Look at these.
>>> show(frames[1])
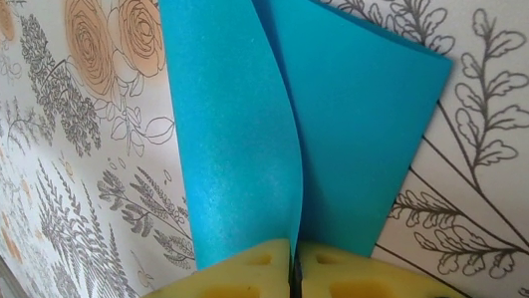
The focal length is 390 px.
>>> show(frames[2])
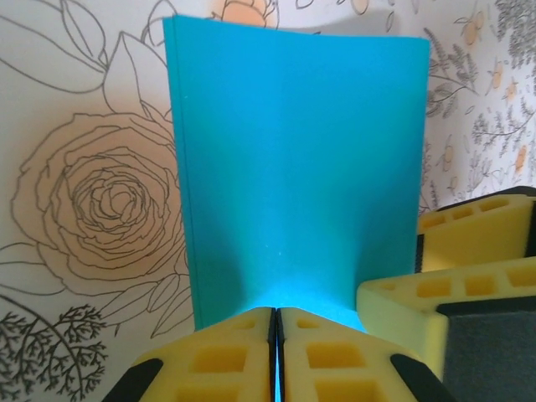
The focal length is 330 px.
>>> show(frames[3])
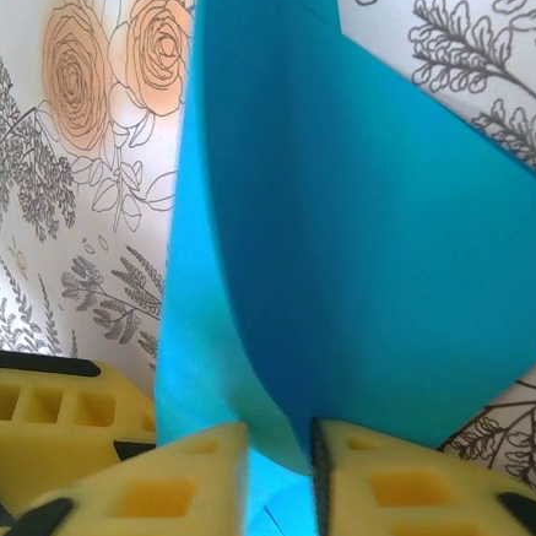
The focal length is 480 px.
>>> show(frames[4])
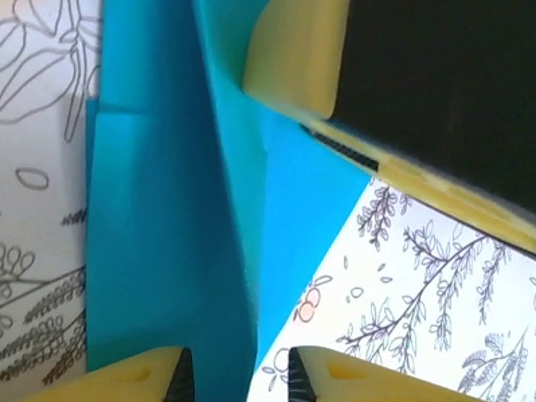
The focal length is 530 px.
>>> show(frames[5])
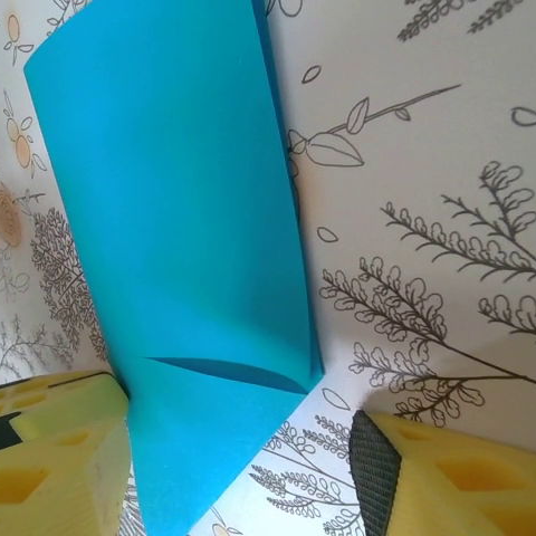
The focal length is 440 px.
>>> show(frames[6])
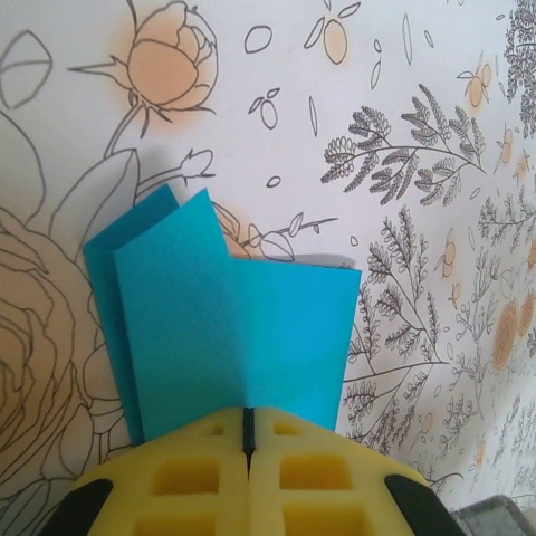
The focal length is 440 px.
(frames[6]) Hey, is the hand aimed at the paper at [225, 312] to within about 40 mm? Yes.
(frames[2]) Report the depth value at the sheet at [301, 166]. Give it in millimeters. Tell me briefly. Looks like 101 mm.
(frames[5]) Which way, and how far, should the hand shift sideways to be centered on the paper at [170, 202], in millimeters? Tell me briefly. Estimate: 18 mm left.
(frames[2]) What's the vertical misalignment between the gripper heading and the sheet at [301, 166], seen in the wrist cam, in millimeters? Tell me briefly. A correction of 37 mm up.
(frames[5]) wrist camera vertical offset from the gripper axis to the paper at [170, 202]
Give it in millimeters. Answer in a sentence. Nudge it 40 mm up.
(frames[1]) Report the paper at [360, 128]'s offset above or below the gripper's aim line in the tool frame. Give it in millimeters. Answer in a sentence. That's 39 mm up, gripper frame.
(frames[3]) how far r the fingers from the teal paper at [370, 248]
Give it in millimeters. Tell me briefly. My estimate: 44 mm.
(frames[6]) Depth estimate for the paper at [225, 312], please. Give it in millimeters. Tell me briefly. Approximately 85 mm.
